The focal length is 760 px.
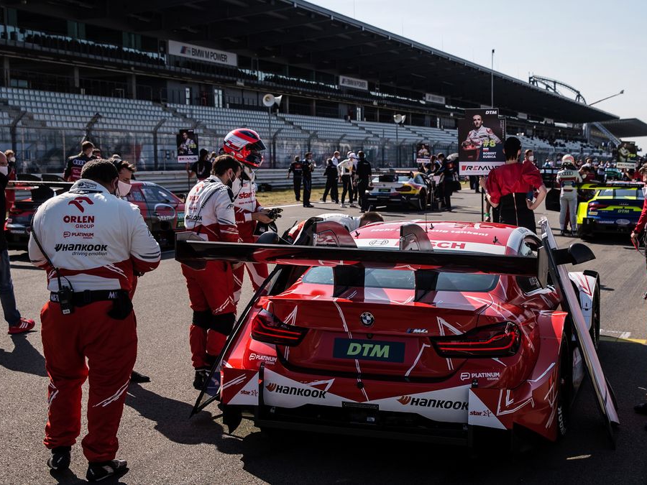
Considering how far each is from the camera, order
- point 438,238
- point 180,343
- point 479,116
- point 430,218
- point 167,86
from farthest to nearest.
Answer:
1. point 167,86
2. point 430,218
3. point 479,116
4. point 180,343
5. point 438,238

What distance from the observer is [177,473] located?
13.5ft

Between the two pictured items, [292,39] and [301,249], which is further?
[292,39]

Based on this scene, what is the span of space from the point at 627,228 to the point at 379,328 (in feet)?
42.7

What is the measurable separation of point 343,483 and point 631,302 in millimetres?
6452

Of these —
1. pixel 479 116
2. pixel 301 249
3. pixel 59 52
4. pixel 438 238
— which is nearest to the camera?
pixel 301 249

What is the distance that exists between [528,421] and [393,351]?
755 mm

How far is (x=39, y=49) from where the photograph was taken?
34637 mm

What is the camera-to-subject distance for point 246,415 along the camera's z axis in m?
4.17

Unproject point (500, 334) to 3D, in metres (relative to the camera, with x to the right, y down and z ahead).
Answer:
(0.90, 0.47, 3.82)

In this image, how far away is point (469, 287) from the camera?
4.33m

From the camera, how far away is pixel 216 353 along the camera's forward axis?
5.72 m

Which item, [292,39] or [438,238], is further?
[292,39]

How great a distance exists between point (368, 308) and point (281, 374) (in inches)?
23.1

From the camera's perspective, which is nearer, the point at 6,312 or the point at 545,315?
the point at 545,315

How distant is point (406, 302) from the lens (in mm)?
3996

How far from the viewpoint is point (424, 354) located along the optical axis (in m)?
3.85

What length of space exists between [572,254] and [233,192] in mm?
3046

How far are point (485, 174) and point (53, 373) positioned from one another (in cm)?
1063

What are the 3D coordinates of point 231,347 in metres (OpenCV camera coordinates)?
(-0.53, 0.61, 4.40)

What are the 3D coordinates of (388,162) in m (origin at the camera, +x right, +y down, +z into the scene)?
(3.76, -4.61, 43.75)

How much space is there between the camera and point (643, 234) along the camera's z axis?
7177 millimetres

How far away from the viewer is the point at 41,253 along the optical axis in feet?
13.9
